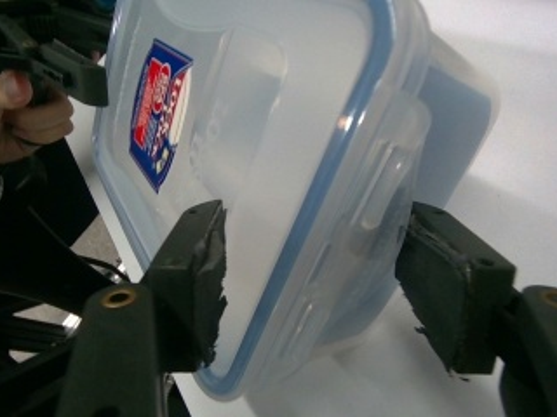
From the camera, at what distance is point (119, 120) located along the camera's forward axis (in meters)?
0.229

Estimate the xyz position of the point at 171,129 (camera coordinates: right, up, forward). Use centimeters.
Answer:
(-5.0, 3.7, 17.6)

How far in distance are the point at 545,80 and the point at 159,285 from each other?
0.175 m

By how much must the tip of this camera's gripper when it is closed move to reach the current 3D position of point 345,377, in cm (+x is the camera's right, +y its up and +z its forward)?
(1.8, -6.3, 4.1)

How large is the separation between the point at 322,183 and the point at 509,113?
130 millimetres

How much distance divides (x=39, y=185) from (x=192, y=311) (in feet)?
1.306

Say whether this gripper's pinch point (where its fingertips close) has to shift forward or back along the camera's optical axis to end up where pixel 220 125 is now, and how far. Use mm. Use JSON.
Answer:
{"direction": "forward", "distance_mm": 24}

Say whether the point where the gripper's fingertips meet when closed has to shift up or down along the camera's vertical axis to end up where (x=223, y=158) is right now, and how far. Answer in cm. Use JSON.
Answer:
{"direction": "up", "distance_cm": 2.4}

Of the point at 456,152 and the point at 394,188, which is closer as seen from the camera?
the point at 394,188

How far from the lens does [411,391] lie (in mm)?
138

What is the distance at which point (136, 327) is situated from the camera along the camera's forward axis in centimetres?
5.9

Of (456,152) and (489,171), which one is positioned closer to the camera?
(456,152)

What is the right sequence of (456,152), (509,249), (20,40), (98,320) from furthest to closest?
(20,40)
(509,249)
(456,152)
(98,320)

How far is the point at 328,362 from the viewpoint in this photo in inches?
6.29

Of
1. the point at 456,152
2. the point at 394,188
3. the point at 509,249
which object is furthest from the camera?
the point at 509,249

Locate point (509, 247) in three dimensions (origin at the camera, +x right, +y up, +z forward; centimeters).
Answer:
(8.6, -1.5, 14.0)

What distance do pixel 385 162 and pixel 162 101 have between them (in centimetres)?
14.0

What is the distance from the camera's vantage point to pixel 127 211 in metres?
0.205

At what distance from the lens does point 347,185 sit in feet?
0.246

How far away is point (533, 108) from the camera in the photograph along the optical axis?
0.156 meters

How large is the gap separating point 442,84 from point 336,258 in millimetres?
47

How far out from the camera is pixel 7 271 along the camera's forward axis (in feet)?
1.392

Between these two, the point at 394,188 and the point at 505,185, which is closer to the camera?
the point at 394,188

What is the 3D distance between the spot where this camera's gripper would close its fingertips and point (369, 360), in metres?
0.072

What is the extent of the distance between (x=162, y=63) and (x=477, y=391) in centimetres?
19.3

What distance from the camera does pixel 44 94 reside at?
0.282 meters

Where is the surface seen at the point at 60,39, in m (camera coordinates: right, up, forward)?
(-0.146, 0.113, 0.251)
